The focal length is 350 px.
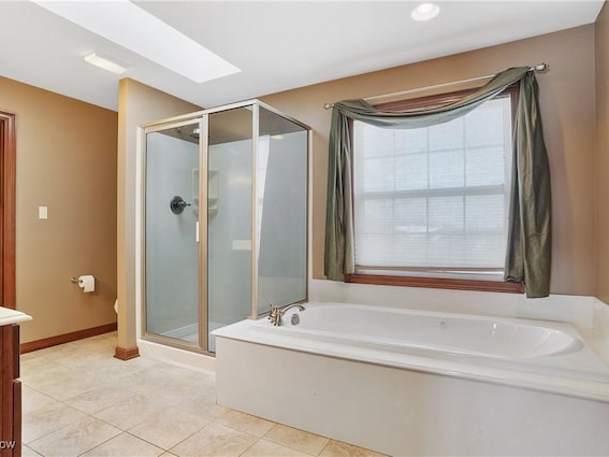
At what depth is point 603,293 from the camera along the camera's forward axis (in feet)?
6.89

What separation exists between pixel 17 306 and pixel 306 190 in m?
2.69

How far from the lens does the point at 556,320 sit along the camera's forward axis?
230cm

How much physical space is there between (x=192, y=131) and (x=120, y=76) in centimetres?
81

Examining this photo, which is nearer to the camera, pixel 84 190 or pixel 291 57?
pixel 291 57

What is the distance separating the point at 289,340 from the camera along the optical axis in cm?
204

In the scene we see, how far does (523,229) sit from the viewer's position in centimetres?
227

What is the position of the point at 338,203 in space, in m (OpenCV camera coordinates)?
(0.28, -0.20, 2.88)

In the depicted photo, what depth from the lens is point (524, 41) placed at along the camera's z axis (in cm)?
240

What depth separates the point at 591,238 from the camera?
2239 mm

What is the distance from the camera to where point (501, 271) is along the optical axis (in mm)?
2465

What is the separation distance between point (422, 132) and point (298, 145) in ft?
3.37

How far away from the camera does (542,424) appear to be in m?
1.44

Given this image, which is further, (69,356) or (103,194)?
(103,194)

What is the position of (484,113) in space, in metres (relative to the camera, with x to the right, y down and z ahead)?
(1.28, -0.82, 2.53)

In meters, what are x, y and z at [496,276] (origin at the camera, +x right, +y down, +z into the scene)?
(1.33, 0.34, 2.48)

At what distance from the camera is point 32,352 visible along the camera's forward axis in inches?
121

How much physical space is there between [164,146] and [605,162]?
317 centimetres

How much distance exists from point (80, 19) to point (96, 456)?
2493 millimetres

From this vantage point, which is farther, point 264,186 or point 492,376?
point 264,186

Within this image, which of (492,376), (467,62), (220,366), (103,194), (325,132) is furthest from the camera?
(103,194)

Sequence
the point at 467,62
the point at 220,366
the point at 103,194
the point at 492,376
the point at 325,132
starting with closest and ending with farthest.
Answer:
the point at 492,376 → the point at 220,366 → the point at 467,62 → the point at 325,132 → the point at 103,194

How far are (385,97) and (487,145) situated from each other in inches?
33.8
